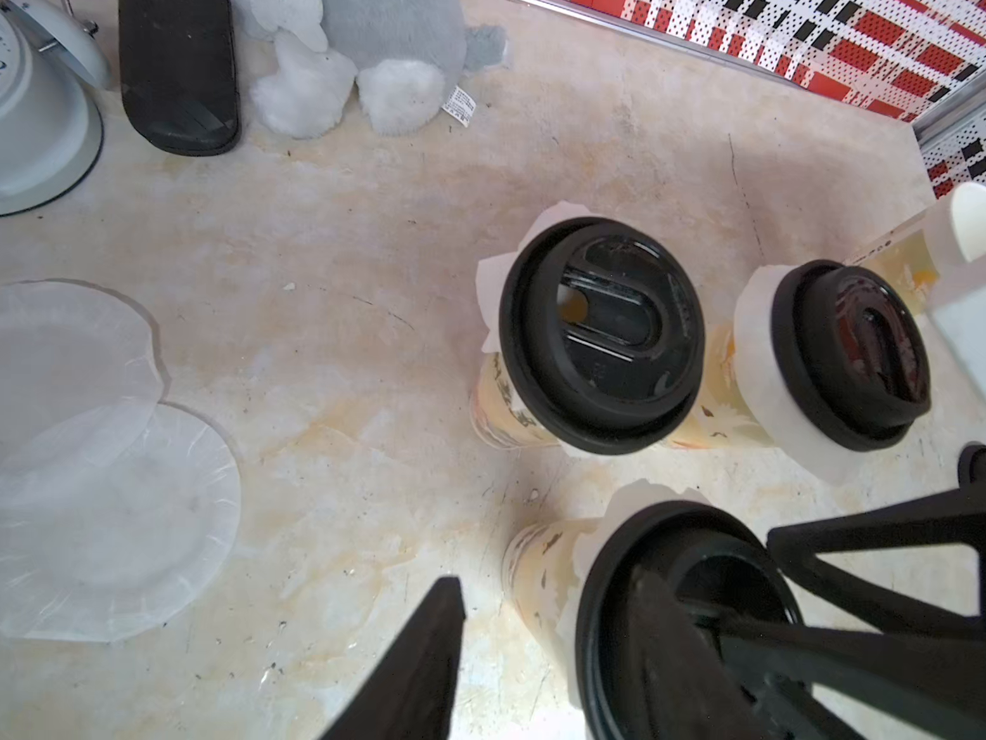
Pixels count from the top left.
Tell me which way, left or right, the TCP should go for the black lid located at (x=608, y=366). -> I'd say right.
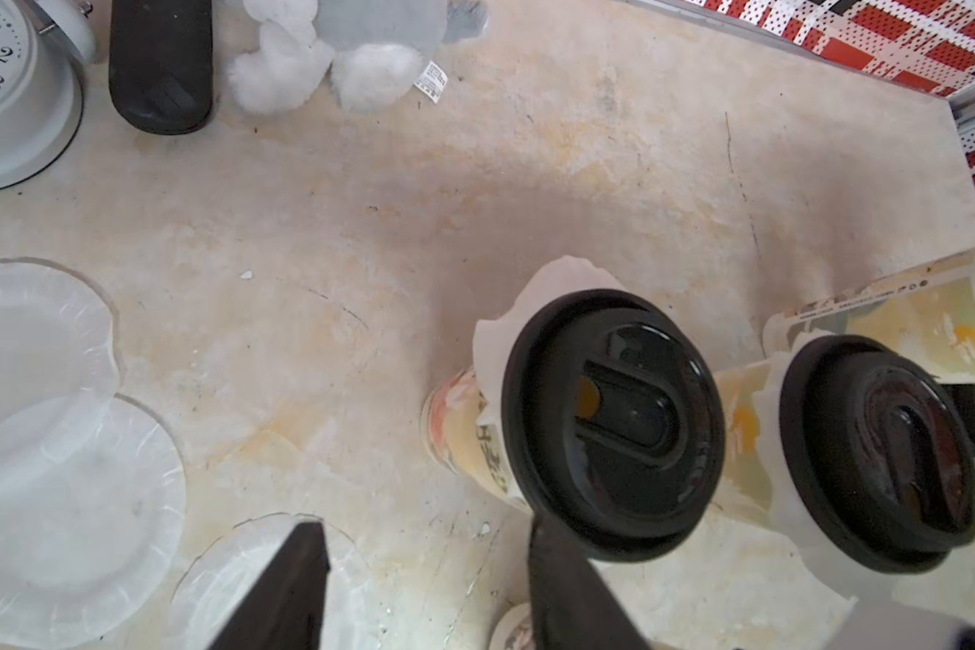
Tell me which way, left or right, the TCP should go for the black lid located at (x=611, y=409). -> I'd say right.
